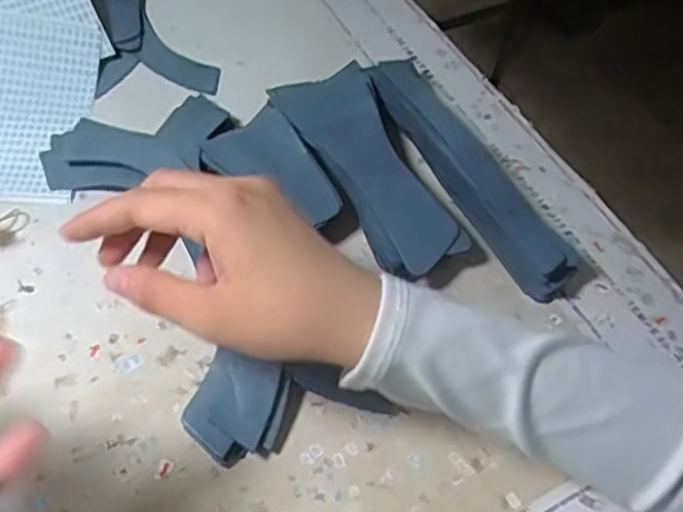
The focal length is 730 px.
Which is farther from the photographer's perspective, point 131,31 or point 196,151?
point 131,31

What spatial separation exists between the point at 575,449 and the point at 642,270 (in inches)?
6.89

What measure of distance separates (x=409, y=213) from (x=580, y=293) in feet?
0.365

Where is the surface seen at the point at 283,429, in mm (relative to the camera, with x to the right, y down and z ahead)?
(-29, 88, 366)

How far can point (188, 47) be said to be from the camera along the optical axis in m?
0.555

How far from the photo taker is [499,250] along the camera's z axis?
1.432 feet

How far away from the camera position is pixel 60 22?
518 millimetres

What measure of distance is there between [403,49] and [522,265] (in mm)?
219

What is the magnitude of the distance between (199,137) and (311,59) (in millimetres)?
136

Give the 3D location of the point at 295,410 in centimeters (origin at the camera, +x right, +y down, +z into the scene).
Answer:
(-2.4, 8.0, 37.4)

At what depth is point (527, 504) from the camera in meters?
0.354

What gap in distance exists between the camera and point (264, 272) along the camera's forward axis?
28.4 centimetres

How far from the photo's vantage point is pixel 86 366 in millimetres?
388

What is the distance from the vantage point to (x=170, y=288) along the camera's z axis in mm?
294

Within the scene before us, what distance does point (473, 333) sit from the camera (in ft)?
0.944

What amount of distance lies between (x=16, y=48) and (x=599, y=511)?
0.470 metres

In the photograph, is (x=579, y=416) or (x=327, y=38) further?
(x=327, y=38)

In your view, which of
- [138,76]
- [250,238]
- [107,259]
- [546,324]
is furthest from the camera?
[138,76]

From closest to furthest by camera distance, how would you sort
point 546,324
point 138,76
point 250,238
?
1. point 250,238
2. point 546,324
3. point 138,76

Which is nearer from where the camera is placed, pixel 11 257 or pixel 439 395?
pixel 439 395

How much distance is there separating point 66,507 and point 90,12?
0.351 meters

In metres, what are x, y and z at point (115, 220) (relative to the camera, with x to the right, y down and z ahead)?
(-0.094, -0.015, 0.301)

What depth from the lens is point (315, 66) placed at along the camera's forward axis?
1.786ft
